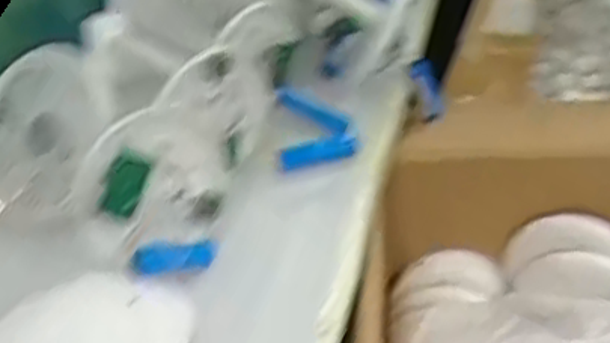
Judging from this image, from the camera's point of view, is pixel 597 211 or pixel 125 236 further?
pixel 597 211

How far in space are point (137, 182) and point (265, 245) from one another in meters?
0.12

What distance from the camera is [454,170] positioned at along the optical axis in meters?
0.83

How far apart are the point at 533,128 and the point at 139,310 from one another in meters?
0.48

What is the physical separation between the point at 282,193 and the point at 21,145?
20.5 centimetres

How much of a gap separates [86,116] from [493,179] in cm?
36.8

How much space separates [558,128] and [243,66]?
336 mm

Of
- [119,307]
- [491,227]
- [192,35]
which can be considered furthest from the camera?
[491,227]

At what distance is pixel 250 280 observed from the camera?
652mm

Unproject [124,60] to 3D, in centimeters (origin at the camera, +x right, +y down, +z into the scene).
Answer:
(-15.1, -9.3, 76.8)

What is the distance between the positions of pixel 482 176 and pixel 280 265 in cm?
24.5

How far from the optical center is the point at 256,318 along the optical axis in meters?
0.64

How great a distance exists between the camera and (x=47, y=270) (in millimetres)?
656

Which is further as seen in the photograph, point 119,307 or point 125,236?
point 125,236

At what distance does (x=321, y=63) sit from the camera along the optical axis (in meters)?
0.89

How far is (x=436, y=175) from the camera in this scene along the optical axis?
2.739 feet

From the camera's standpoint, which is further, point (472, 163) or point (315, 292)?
point (472, 163)

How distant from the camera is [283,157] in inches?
29.05

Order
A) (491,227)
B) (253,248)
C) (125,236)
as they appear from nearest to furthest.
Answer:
(125,236), (253,248), (491,227)

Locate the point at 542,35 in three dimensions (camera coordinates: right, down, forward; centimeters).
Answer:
(26.7, -15.3, 103.1)

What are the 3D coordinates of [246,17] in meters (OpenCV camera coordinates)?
(-0.051, -0.133, 0.789)

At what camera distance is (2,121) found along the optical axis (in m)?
0.72

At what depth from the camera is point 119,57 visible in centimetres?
77.2
